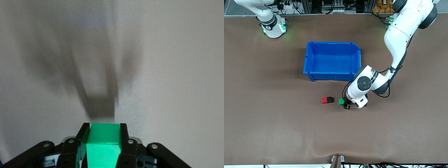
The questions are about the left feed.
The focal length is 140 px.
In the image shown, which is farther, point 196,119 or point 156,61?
point 196,119

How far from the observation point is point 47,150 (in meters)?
0.103

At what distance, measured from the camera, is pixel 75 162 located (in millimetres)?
84

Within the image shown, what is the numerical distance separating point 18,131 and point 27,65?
0.352 ft

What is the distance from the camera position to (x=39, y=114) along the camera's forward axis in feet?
0.615

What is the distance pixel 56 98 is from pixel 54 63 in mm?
47

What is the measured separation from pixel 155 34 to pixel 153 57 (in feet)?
0.087

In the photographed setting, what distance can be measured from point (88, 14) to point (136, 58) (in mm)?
70

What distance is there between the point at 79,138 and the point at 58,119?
0.082 meters

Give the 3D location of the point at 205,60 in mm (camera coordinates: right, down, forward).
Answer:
(110, -30, 161)

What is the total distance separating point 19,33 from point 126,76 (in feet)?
0.419

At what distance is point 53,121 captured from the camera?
0.193m

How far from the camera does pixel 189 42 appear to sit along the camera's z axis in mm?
153

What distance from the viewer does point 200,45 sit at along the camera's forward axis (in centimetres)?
15.4

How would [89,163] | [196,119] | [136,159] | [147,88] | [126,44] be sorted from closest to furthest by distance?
1. [136,159]
2. [89,163]
3. [126,44]
4. [147,88]
5. [196,119]

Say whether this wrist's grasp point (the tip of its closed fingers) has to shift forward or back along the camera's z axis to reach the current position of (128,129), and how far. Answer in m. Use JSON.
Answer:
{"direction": "forward", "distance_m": 0.040}

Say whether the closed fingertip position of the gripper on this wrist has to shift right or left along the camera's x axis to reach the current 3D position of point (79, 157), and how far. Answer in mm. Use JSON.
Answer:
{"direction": "left", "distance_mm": 18}

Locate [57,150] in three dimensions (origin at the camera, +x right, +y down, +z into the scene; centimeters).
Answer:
(-4.6, 5.4, 11.1)

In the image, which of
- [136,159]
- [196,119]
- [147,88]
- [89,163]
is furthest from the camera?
[196,119]

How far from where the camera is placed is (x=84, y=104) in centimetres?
18.3

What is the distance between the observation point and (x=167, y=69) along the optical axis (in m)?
0.165

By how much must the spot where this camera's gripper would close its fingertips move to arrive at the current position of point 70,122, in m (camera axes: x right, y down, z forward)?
(-0.051, -0.009, 0.029)

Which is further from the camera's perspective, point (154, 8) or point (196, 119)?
point (196, 119)

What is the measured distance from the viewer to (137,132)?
0.208 m

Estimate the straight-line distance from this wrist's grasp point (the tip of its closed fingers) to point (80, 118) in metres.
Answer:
0.048

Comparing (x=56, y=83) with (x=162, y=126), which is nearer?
(x=56, y=83)

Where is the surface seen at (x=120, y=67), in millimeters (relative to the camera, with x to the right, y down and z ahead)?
(8, -22, 163)
